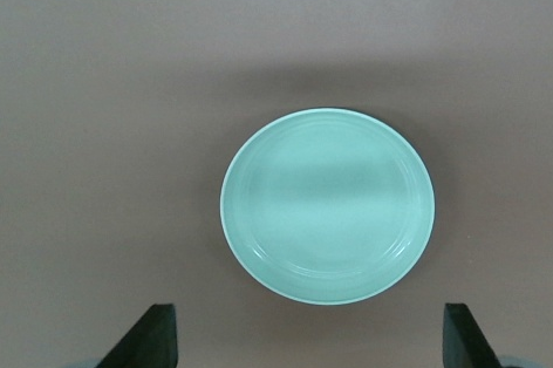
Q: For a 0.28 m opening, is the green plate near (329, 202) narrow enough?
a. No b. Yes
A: b
